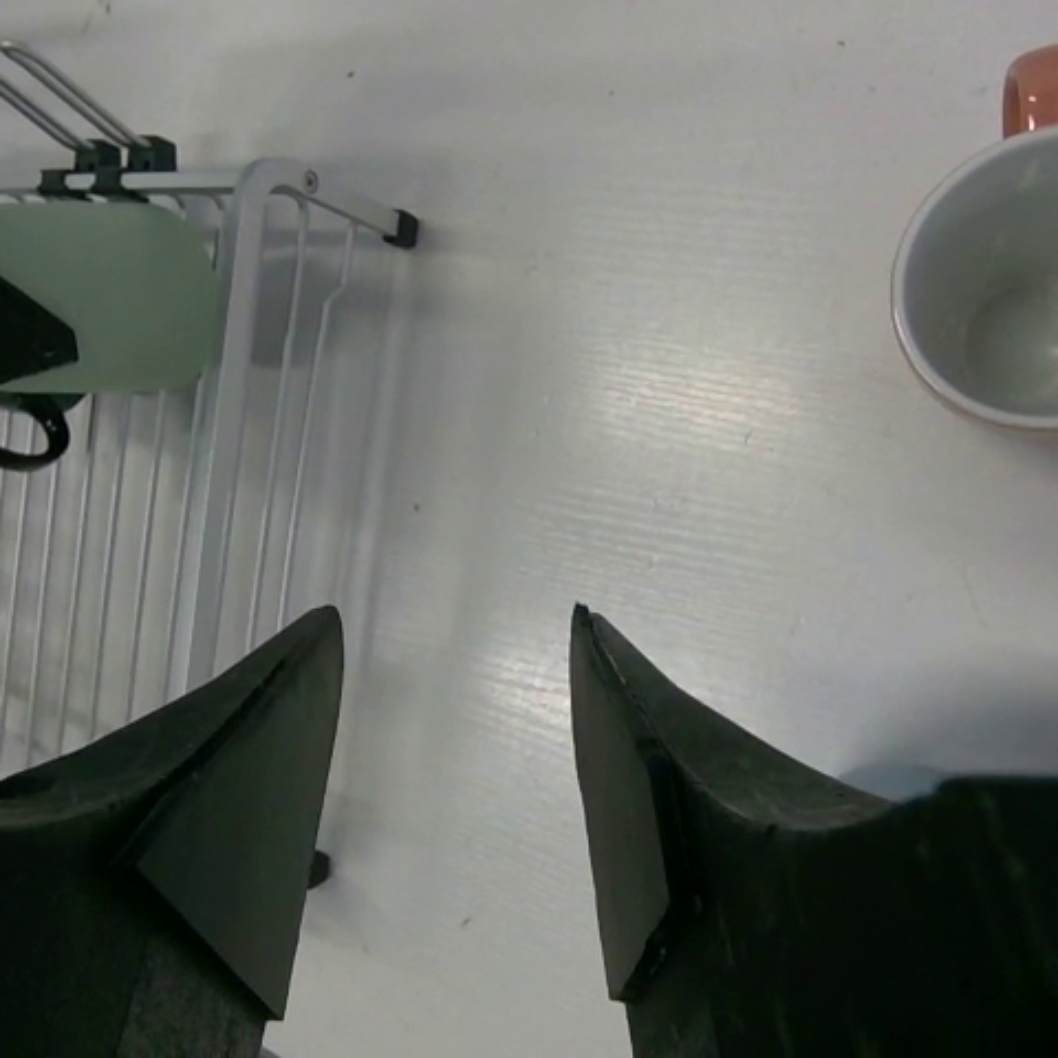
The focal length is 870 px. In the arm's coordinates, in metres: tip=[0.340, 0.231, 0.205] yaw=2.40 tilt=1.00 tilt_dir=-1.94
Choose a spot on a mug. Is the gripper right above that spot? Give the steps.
Mug: at (1030, 276)
Where the gripper would land: (733, 584)
Offset right in the image ≈ 0.093 m
Offset up in the image ≈ 0.095 m
Image right, in the arm's axes = (cos(yaw), sin(yaw)) = (cos(2.40), sin(2.40)) = (-0.737, 0.675)
Image up, in the arm's axes = (-sin(yaw), cos(yaw)) = (-0.675, -0.737)
Move = offset right * image right + offset up * image up = 0.093 * (-0.737, 0.675) + 0.095 * (-0.675, -0.737) = (-0.133, -0.007) m
Target = tip + move = (0.340, 0.231) + (-0.133, -0.007) = (0.207, 0.224) m
Length of the move = sqrt((-0.133)^2 + (-0.007)^2) = 0.133 m
Lined up (within 0.02 m)? 0.133 >= 0.02, so no
